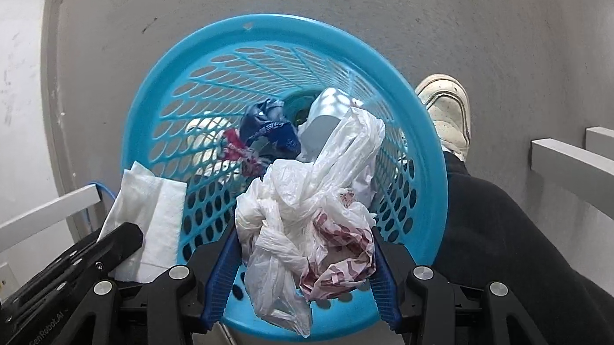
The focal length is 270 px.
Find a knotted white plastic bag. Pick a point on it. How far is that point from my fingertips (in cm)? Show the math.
Where the fingertips would meet: pixel (303, 231), depth: about 12.9 cm
Knotted white plastic bag: pixel (303, 212), depth: about 9.7 cm
Ahead = object depth - fingertip depth = 9.7 - 12.9 = -3.2 cm
Right of the fingertips: about 0.0 cm
Down from the fingertips: about -1.6 cm
Total distance = sqrt(ahead^2 + right^2 + down^2) = sqrt((-3.2)^2 + 0.0^2 + (-1.6)^2) = 3.6 cm
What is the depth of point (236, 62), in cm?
21.7
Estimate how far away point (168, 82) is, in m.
0.190
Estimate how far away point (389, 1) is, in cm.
34.5
